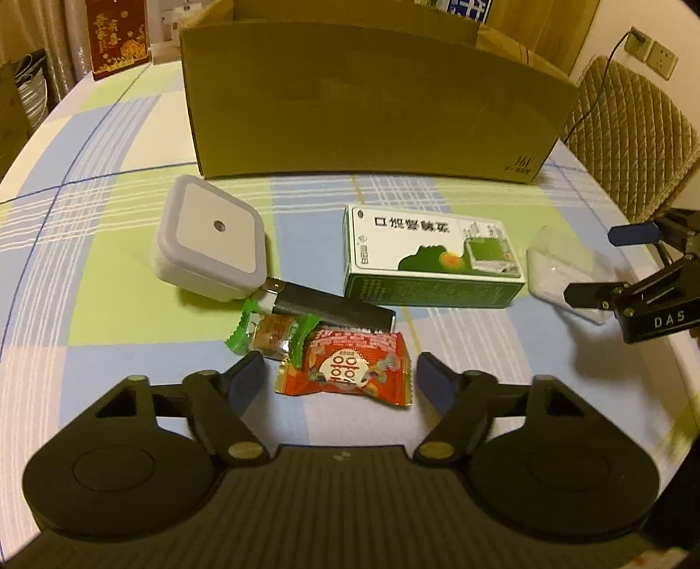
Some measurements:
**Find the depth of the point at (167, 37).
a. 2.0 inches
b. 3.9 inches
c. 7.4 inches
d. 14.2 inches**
d

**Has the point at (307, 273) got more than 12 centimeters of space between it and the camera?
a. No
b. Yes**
b

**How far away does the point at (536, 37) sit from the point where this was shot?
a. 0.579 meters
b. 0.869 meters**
a

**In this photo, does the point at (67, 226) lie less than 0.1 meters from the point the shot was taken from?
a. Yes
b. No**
b

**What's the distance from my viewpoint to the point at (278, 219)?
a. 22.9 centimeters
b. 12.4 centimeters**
a

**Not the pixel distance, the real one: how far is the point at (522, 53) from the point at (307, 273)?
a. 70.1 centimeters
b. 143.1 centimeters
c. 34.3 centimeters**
c

